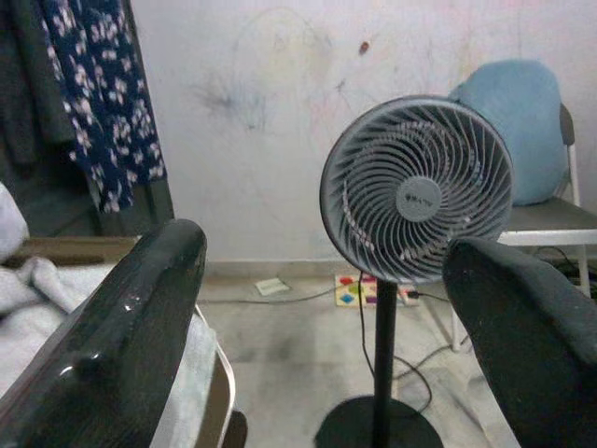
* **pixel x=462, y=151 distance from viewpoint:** 50.4 cm
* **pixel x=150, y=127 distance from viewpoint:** 110.8 cm
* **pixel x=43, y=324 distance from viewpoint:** 21.5 cm
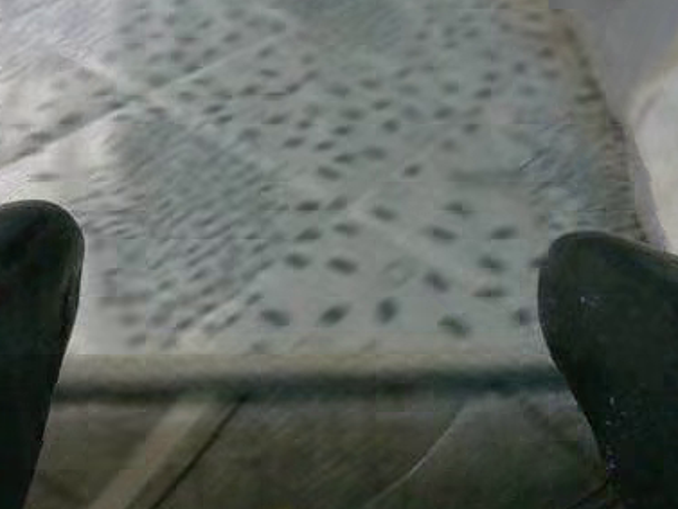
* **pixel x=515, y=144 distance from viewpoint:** 29.5 cm
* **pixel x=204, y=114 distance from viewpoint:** 28.6 cm
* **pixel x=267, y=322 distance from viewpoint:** 21.2 cm
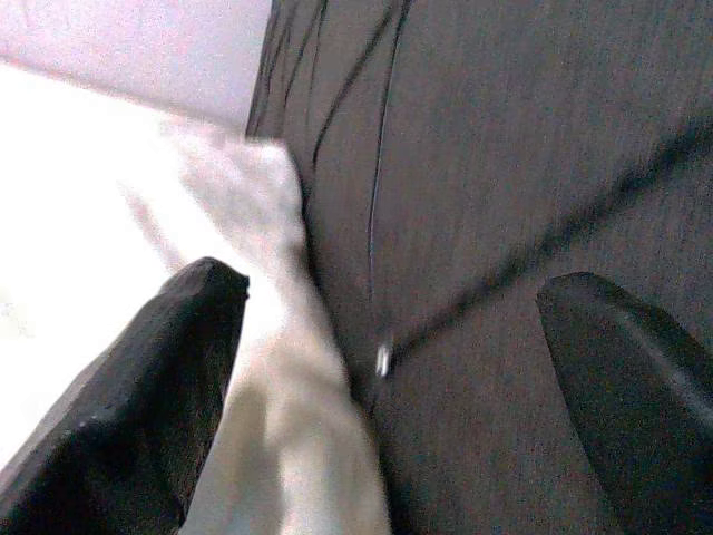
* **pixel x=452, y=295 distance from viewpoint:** 16.5 cm
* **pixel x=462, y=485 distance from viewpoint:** 14.3 cm
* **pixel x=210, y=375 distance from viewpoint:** 7.8 cm
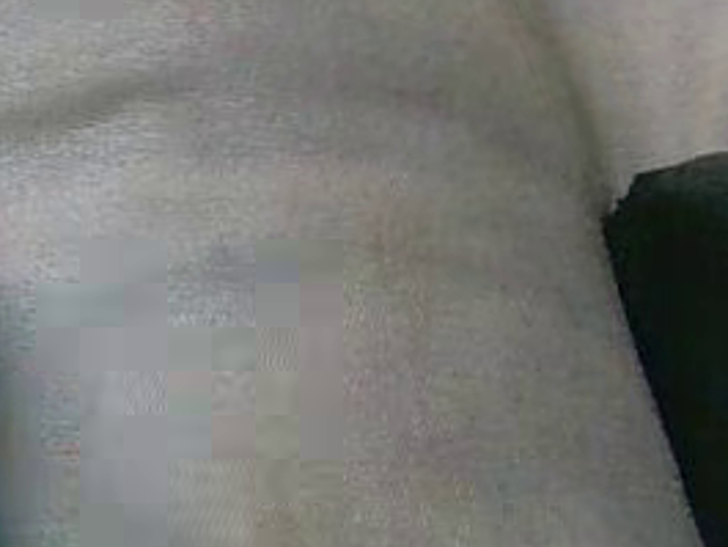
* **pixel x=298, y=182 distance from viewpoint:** 8.8 cm
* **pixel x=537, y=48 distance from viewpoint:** 10.7 cm
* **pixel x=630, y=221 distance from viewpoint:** 9.6 cm
